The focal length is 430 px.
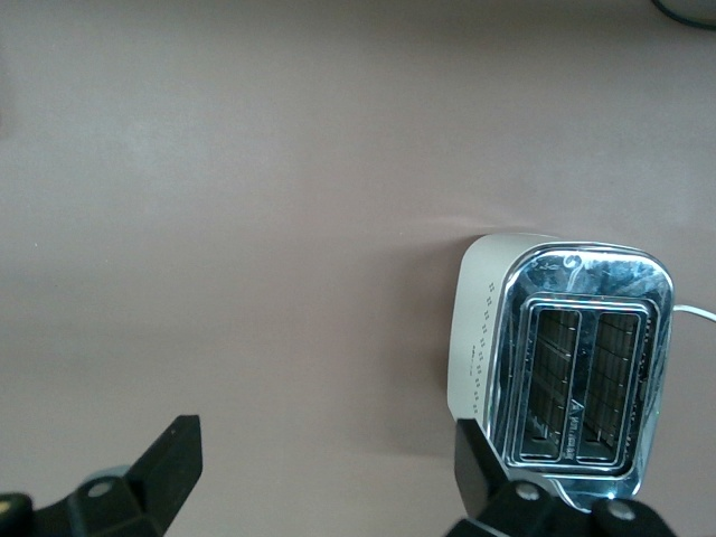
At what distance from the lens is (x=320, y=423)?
567 millimetres

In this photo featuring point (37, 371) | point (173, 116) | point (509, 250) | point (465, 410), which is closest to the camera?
point (509, 250)

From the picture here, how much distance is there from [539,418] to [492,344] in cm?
9.2

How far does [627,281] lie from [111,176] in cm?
56.4

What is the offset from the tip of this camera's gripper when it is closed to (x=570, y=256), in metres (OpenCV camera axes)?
(0.186, -0.071, 0.197)

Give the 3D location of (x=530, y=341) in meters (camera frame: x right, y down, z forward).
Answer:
(0.145, 0.061, 0.368)

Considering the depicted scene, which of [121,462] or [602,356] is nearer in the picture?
[602,356]

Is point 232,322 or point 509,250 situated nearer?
point 509,250

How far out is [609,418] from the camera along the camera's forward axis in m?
0.401

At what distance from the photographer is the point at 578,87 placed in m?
0.517

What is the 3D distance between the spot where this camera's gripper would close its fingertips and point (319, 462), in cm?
45.8

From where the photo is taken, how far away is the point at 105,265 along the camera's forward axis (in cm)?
53.4

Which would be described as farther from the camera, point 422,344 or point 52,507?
point 422,344

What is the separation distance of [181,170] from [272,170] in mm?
109

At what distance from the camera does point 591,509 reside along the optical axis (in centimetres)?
9.9

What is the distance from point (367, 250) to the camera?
0.538 metres

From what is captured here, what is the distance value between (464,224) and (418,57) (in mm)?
205

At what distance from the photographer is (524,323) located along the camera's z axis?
36.7 centimetres

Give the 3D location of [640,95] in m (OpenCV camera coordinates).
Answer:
(0.339, -0.212, 0.520)

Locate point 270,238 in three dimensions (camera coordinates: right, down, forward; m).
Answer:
(-0.112, -0.039, 0.534)

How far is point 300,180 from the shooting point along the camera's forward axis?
20.66 inches

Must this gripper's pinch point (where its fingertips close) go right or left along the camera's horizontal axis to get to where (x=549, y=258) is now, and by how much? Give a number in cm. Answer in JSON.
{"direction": "right", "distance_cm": 16.9}

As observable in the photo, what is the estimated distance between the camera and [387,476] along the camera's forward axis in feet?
1.901

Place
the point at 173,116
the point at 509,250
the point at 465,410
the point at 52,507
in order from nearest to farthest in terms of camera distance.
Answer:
the point at 52,507, the point at 509,250, the point at 465,410, the point at 173,116

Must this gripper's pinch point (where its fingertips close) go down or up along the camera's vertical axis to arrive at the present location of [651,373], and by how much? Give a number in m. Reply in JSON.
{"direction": "down", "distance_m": 0.030}

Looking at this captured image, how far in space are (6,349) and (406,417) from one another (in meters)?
0.520

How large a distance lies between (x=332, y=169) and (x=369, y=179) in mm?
46
